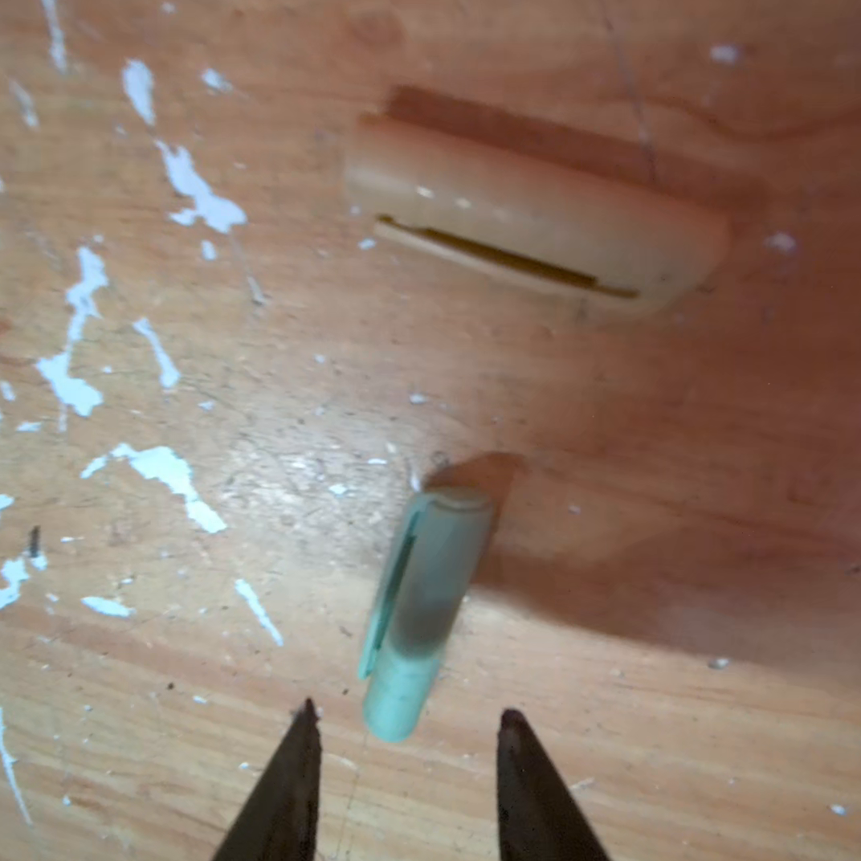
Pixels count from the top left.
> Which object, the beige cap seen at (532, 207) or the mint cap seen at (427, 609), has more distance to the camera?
The mint cap
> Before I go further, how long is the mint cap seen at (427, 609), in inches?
2.2in
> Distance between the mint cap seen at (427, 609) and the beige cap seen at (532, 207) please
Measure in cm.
7.1cm
